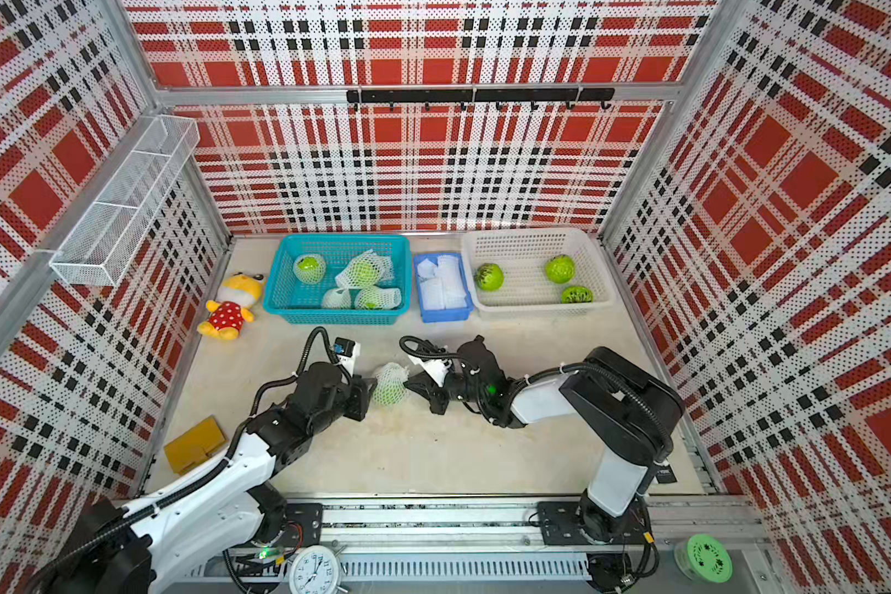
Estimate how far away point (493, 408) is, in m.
0.72
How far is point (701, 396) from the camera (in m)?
0.90
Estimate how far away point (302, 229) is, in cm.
127.9
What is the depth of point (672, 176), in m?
0.98
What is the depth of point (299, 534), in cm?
73.3
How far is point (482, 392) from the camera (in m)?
0.73
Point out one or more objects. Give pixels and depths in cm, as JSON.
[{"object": "yellow red plush toy", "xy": [241, 291], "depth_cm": 103.4}, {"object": "teal plastic basket", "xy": [343, 279], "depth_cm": 99.7}]
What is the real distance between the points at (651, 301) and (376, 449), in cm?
80.7
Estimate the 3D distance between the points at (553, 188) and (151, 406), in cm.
117.3
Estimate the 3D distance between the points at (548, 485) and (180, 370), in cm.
89.1
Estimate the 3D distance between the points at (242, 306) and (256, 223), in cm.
33.9
